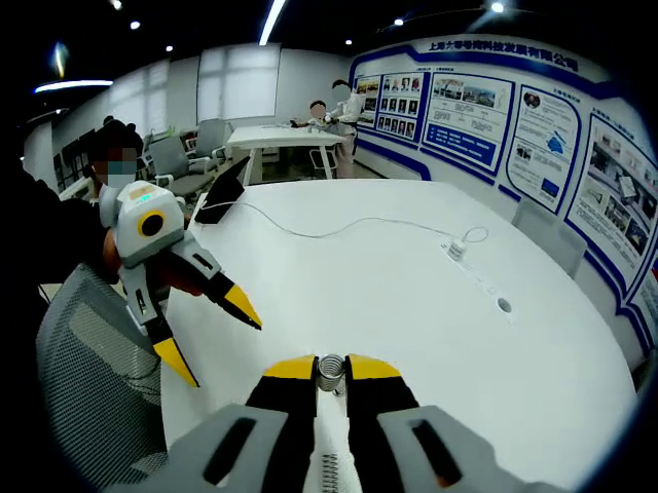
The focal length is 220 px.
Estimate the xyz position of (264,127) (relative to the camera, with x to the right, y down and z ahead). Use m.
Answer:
(-1.050, -1.941, 2.821)

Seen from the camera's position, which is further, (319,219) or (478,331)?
(319,219)

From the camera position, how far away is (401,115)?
2.643 meters

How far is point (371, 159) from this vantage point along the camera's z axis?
3662mm

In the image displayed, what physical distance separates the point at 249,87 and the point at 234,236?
4.405m

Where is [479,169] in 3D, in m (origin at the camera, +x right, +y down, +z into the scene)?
(1.542, -0.883, 1.779)

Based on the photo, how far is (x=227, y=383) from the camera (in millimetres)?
202

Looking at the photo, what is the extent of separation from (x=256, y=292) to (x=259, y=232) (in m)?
0.179

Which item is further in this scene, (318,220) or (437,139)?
(437,139)

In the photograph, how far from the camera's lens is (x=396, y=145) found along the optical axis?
295.6cm

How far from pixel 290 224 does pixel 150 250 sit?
36.4 cm

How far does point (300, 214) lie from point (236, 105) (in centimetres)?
430.4

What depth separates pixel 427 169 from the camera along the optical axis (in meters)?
2.521

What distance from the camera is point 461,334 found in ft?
0.943

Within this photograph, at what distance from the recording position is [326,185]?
737mm

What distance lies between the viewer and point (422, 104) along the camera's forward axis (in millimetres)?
2206

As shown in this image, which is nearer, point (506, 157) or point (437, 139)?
point (506, 157)

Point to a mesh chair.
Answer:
(93, 359)
